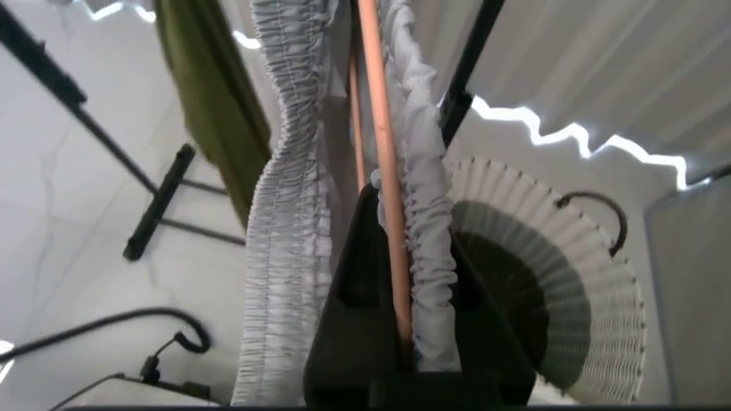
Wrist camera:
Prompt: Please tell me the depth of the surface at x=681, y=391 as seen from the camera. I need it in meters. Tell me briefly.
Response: About 1.05 m.

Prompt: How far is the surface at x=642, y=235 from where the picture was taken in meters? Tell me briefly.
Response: I'd say 1.30 m.

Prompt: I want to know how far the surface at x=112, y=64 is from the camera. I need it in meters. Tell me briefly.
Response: Around 1.37 m.

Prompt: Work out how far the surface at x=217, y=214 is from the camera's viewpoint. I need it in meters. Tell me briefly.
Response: It's about 1.16 m away.

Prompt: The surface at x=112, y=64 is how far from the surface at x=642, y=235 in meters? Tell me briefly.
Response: approx 2.05 m

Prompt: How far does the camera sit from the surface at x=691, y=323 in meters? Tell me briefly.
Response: Roughly 1.09 m.

